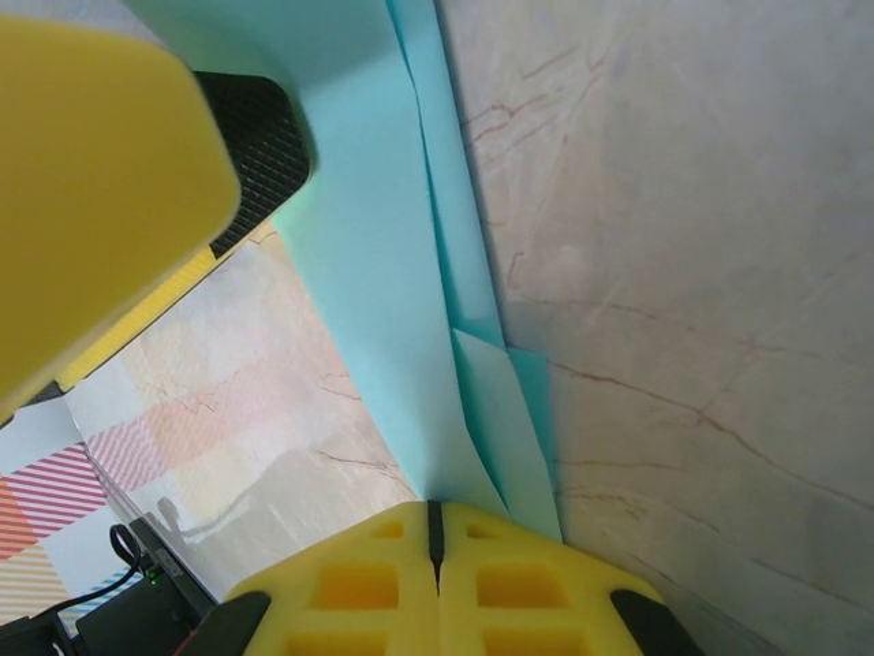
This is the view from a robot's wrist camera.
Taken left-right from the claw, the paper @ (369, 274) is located 0.4 inches left.
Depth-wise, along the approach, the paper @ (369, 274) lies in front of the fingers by 0.3 inches.
